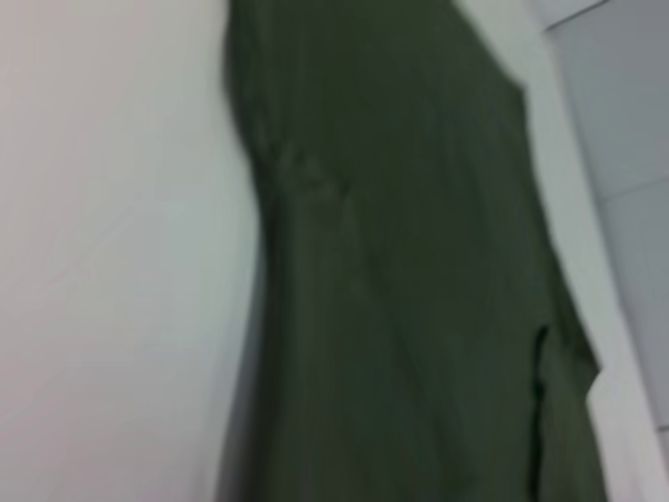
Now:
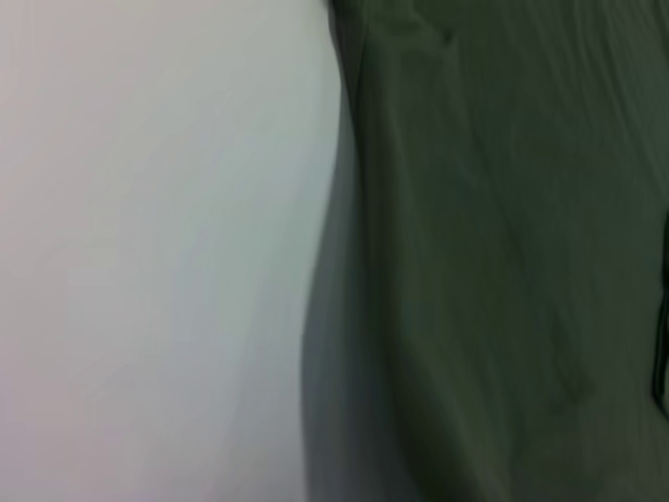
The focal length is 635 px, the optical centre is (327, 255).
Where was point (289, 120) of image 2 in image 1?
[216, 257]
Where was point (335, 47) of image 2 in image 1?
[254, 198]
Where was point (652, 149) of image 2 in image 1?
[520, 278]
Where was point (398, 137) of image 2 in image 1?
[305, 270]
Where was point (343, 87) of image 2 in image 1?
[260, 229]
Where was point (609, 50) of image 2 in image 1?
[479, 197]
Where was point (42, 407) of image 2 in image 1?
out of view
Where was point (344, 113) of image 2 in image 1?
[261, 250]
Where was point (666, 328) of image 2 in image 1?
[539, 436]
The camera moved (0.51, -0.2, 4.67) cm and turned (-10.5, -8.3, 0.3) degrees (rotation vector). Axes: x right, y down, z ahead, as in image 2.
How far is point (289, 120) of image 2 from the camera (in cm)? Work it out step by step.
In image 1: (216, 257)
Lens distortion: small
With the camera's turn undone = (216, 257) rotated by (10.5, 8.3, -0.3) degrees = (308, 140)
Parallax in y = 140 − 120 = 20 px
Pixels from centre = 140 − 255 = -115 px
Depth = (focal length × move down − pixels from centre × move ahead) / parallax = (635 × (-0.2) − (-115) × 4.67) / 20 = (-127 − (-537.05)) / 20 = 410.05 / 20 = 20.5 cm
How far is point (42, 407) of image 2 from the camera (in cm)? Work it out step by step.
In image 1: out of view, so can't triangulate
Estimated depth ≈ 13.9 cm
